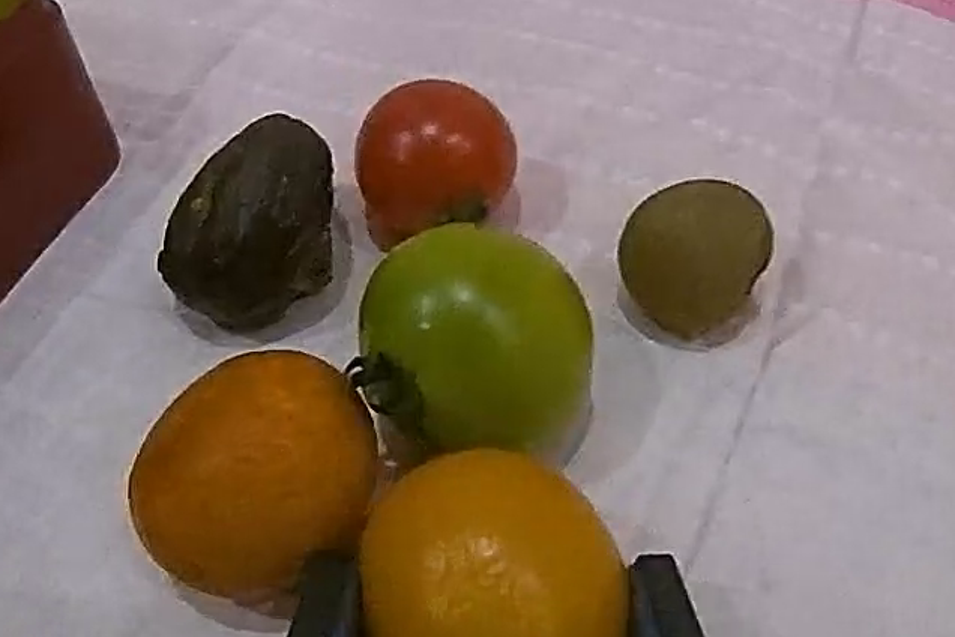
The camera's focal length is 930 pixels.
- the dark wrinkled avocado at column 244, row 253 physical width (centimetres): 3.6
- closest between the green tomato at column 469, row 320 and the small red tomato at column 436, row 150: green tomato
